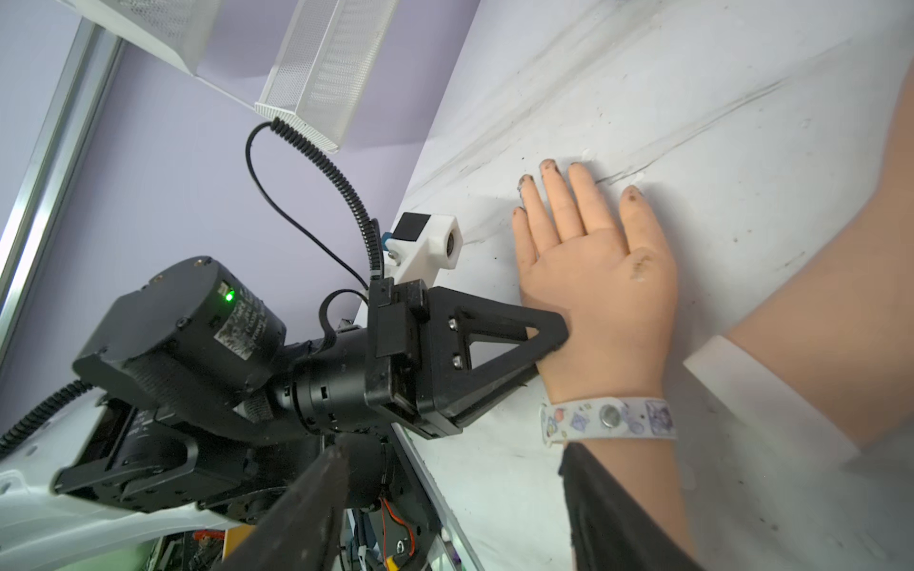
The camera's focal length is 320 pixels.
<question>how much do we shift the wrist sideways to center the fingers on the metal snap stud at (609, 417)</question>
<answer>Right: 6.8 cm.</answer>
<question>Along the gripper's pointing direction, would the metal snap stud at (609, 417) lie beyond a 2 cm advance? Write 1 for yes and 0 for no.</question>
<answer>1</answer>
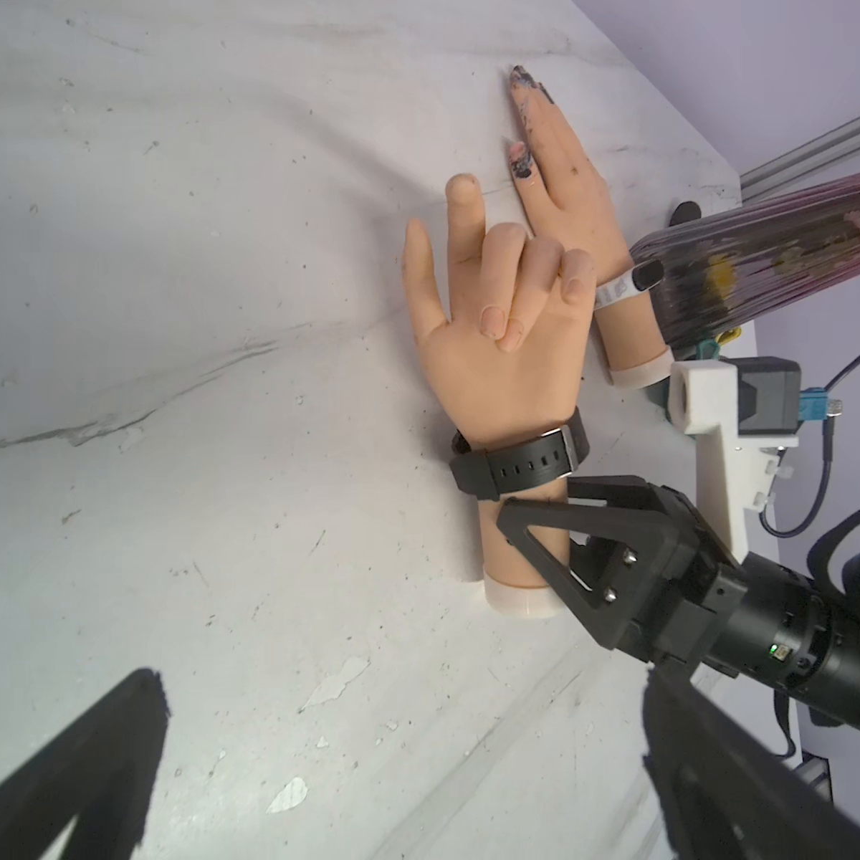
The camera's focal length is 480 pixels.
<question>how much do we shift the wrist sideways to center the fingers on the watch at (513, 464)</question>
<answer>Right: 5.3 cm.</answer>
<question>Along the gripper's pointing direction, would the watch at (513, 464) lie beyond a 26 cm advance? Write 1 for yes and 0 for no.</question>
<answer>0</answer>
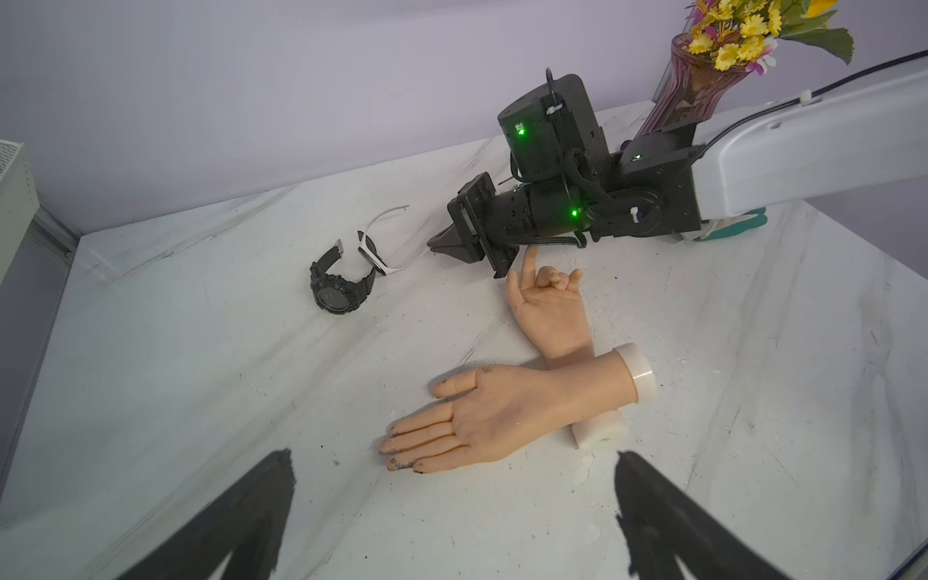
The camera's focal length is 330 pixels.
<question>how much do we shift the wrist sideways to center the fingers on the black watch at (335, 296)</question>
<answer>Left: 14.5 cm.</answer>
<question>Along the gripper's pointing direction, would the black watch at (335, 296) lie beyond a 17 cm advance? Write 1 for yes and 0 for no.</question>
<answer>1</answer>
